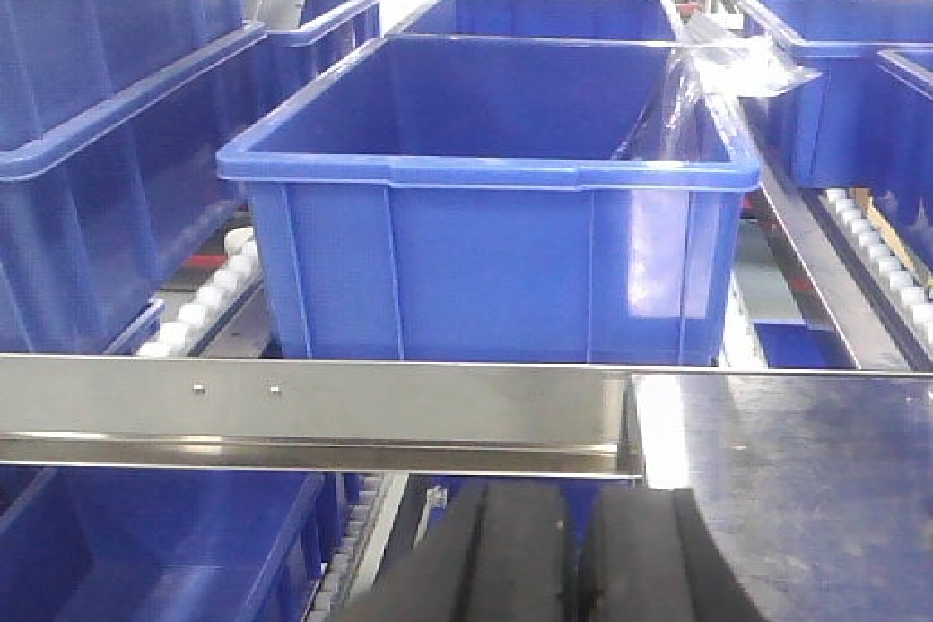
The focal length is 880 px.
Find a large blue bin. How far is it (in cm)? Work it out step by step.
Location: (469, 198)
Opposite edges: (249, 193), (740, 204)
Span in pixels = sqrt((740 - 249)**2 + (204 - 193)**2) = 491 px
Actual span ~ 32.3 cm
Distance from the camera = focal length * actual span / span in pixels = 880 * 32.3 / 491 = 57.9 cm
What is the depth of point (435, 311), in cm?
63.1
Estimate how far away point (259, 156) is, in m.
0.570
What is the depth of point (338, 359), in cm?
64.2
